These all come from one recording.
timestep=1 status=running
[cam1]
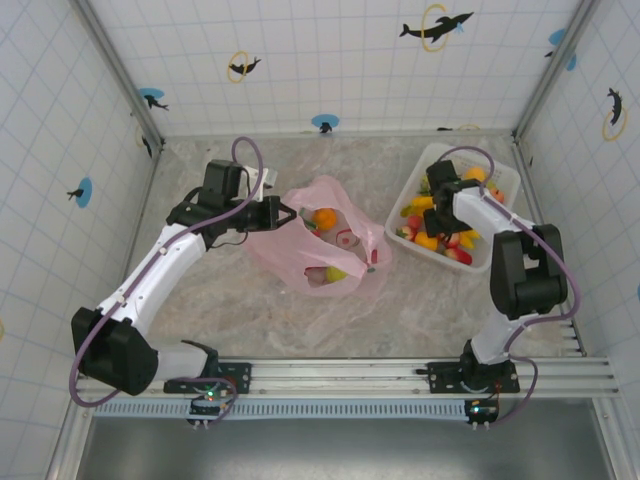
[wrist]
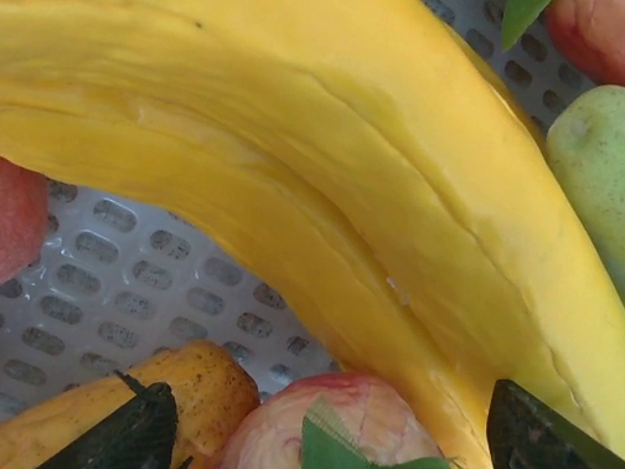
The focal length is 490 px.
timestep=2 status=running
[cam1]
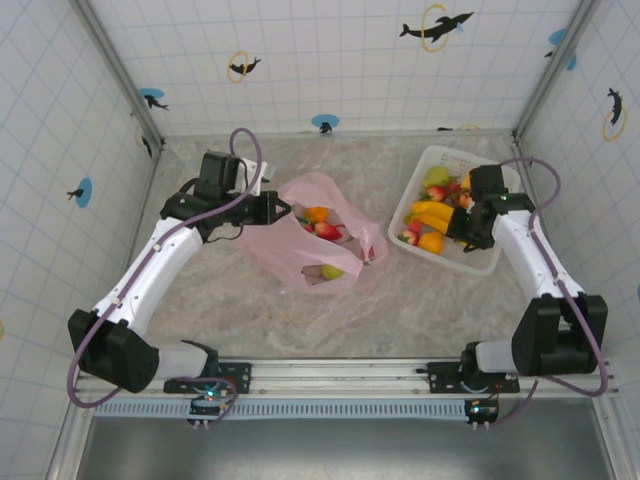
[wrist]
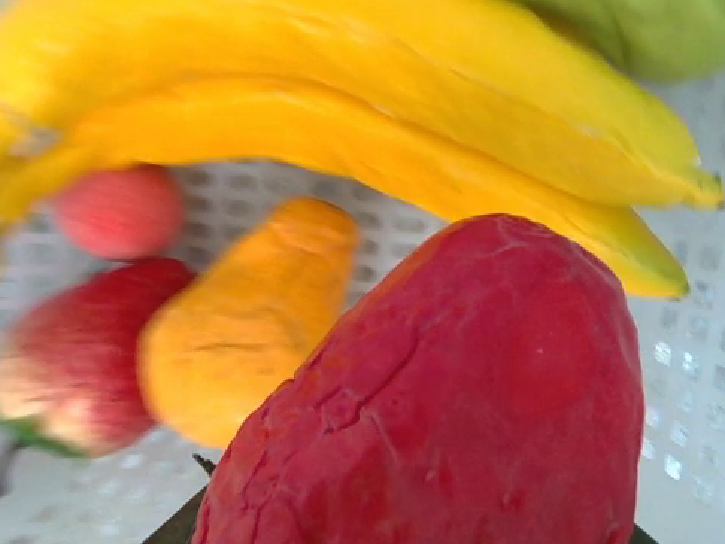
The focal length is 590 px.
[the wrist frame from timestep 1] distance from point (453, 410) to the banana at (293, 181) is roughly 6cm
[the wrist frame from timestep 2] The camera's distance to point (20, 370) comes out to 17cm.
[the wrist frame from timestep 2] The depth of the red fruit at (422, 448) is 6cm.
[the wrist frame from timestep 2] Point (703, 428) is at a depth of 20cm.
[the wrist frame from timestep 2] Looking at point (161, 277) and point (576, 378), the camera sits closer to point (576, 378).
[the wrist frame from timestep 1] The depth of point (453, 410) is 10cm.
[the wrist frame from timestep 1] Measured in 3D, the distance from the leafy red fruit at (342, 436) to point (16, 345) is 10cm.
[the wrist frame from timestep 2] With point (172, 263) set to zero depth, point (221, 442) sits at -5cm.
